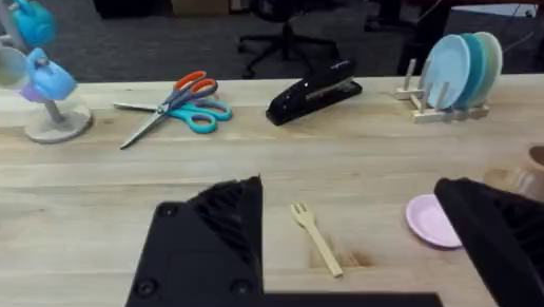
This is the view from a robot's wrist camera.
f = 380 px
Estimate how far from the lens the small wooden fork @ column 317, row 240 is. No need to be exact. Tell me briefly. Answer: About 456 millimeters.
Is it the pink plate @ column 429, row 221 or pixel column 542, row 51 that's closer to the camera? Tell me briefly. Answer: It looks like the pink plate @ column 429, row 221 is nearer.
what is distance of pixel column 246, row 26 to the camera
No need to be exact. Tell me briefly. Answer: Pixel column 246, row 26 sits about 2922 millimeters away.
